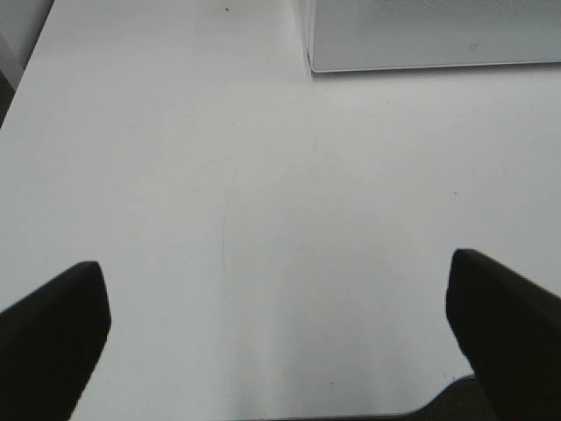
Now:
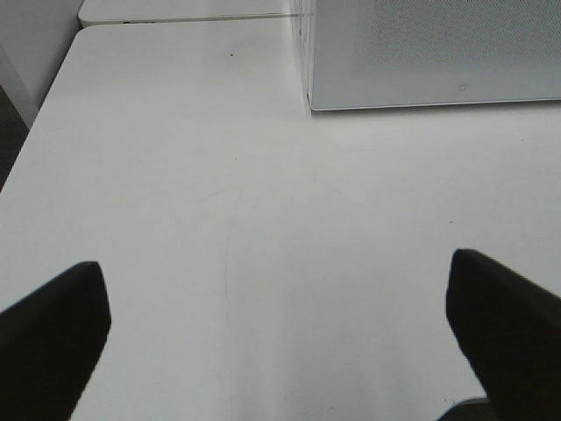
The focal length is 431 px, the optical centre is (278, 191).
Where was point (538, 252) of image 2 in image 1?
[545, 225]
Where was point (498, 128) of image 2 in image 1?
[509, 92]
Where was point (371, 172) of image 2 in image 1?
[374, 139]
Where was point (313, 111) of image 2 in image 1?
[314, 73]
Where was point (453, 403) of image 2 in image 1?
[453, 378]
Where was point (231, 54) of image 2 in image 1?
[227, 8]
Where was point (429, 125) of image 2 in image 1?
[437, 89]
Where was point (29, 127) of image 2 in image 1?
[14, 89]
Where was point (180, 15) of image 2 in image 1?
out of view
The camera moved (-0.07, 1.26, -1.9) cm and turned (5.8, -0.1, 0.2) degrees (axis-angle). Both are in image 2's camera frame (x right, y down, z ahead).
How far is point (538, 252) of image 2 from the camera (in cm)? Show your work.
Match in image 1: (545, 225)
Lens distortion: small
Corrected for the turn = (545, 225) rotated by (-5.8, 0.1, -0.2) degrees = (550, 269)
Shift in y = 269 − 252 = 17 px
Pixels from centre = 269 − 191 = 78 px
Depth = (focal length × move down − pixels from centre × move ahead) / shift = (431 × 1.26 − 78 × (-1.9)) / 17 = (543.06 − (-148.2)) / 17 = 691.26 / 17 = 40.7 cm
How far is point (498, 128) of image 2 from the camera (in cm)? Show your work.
Match in image 1: (509, 92)
Lens distortion: small
Corrected for the turn = (509, 92) rotated by (-5.8, 0.1, -0.2) degrees = (506, 136)
Shift in x = 506 − 498 = 8 px, too small to triangulate
Depth ≈ 52.2 cm
